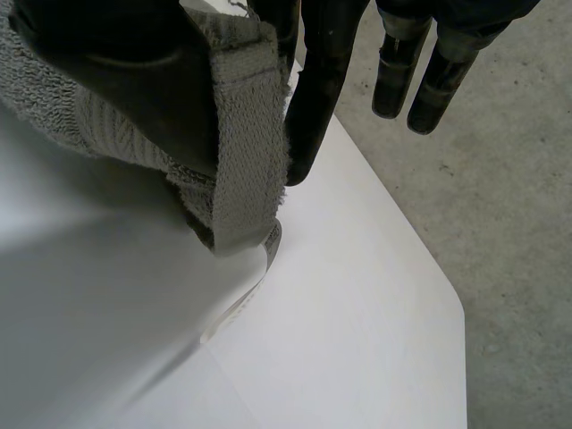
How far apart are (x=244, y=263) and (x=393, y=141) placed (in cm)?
48.1

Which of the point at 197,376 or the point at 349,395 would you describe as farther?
the point at 349,395

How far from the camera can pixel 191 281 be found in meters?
0.217

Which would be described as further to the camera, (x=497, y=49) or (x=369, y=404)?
(x=497, y=49)

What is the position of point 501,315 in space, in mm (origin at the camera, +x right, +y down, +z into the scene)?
(403, 190, 643)

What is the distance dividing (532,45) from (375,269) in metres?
0.424

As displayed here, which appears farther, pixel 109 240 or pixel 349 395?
pixel 349 395

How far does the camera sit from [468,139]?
1.948 ft

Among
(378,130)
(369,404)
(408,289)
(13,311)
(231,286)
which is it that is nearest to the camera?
(13,311)

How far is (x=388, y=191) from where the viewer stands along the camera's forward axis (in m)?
0.674

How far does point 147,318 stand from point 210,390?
5.2 centimetres

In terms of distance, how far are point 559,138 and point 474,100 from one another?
0.455 ft

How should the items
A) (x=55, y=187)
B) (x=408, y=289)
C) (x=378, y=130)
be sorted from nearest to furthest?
(x=55, y=187) < (x=408, y=289) < (x=378, y=130)

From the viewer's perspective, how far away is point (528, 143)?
0.558 metres

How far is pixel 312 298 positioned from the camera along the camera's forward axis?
303 mm

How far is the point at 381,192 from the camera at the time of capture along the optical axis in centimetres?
63.6

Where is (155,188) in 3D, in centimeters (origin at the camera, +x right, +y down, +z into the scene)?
(-8.4, -1.5, 23.0)

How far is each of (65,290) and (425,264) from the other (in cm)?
56.6

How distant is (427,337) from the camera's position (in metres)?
0.449

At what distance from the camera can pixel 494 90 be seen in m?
0.560

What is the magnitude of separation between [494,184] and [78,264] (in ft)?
2.063

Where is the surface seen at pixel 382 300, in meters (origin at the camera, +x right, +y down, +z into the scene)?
(0.115, 0.103, 0.406)

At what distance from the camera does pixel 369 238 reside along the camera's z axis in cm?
47.6
